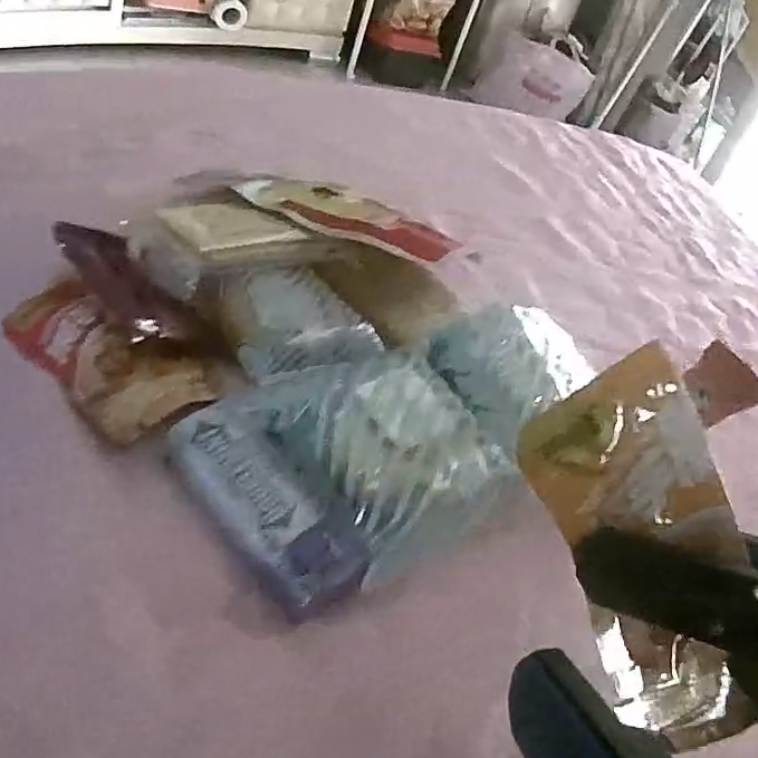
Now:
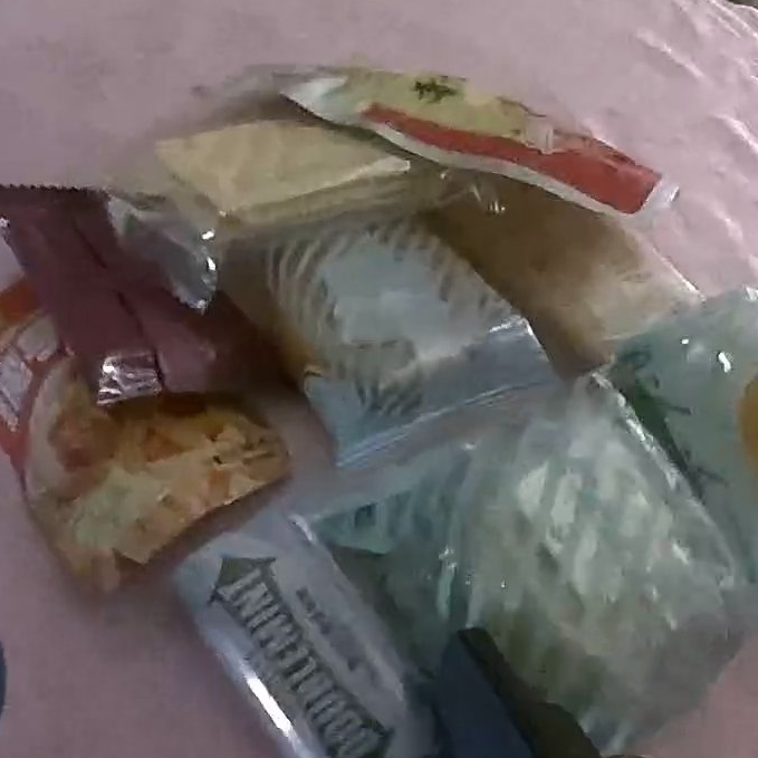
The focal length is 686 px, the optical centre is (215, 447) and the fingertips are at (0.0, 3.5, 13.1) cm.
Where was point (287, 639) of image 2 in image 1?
[235, 459]
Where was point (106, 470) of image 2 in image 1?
[130, 381]
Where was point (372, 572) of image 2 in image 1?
[278, 440]
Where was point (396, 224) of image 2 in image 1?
[296, 269]
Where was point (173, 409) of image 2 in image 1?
[165, 354]
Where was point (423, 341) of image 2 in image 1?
[307, 327]
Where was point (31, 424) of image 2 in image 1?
[79, 359]
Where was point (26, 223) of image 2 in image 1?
[80, 247]
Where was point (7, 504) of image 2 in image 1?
[58, 404]
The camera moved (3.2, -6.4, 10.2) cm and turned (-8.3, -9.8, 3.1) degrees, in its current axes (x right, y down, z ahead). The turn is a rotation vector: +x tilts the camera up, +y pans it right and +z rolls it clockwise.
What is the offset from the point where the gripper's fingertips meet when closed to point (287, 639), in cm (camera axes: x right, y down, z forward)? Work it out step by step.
Match in image 1: (235, 459)
Lens distortion: small
With the camera's turn undone = (235, 459) rotated by (8.3, 9.8, -3.1) degrees = (353, 354)
Disparity in y = 354 - 639 = -285 px
Pixels from centre = 354 - 447 = -93 px
Depth = (focal length * move down - pixels from centre * move ahead) / disparity = (686 * (-6.4) - (-93) * 10.2) / (-285) = (-4390.4 - (-948.6)) / (-285) = -3441.8 / (-285) = 12.1 cm
Right of the camera = (x - centre x) * depth / focal length = (287 - 215) * 12.1 / 686 = 1.3 cm
Down from the camera = (y - centre y) * depth / focal length = (639 - 447) * 12.1 / 686 = 3.4 cm
From the fingertips = (right, down, depth) - fingertips = (1.3, 3.4, 12.1) - (0.0, 3.5, 13.1) = (1.3, -0.1, -1.0) cm
Between the fingers? yes
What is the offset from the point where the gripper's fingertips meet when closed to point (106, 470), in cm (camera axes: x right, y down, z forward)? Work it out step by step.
Match in image 1: (130, 381)
Lens distortion: small
With the camera's turn undone = (130, 381) rotated by (8.3, 9.8, -3.1) degrees = (241, 281)
Disparity in y = 281 - 470 = -189 px
Pixels from centre = 281 - 447 = -166 px
Depth = (focal length * move down - pixels from centre * move ahead) / disparity = (686 * (-6.4) - (-166) * 10.2) / (-189) = (-4390.4 - (-1693.2)) / (-189) = -2697.2 / (-189) = 14.3 cm
Right of the camera = (x - centre x) * depth / focal length = (106 - 215) * 14.3 / 686 = -2.3 cm
Down from the camera = (y - centre y) * depth / focal length = (470 - 447) * 14.3 / 686 = 0.5 cm
From the fingertips = (right, down, depth) - fingertips = (-2.3, 0.5, 14.3) - (0.0, 3.5, 13.1) = (-2.3, -3.0, 1.2) cm
Between the fingers? no
